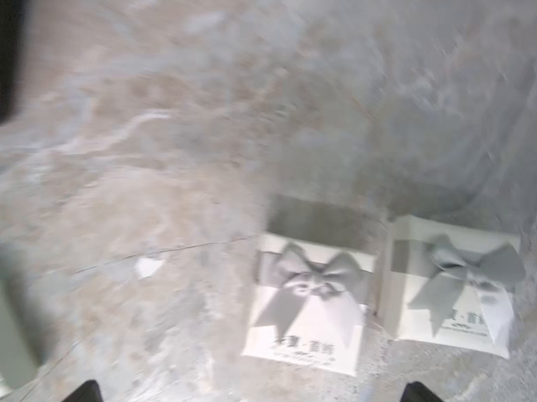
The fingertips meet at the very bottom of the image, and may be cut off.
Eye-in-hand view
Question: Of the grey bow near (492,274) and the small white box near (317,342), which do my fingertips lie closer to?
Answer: the small white box

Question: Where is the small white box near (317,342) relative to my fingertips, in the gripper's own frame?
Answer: right: 43 mm, down: 53 mm, forward: 75 mm

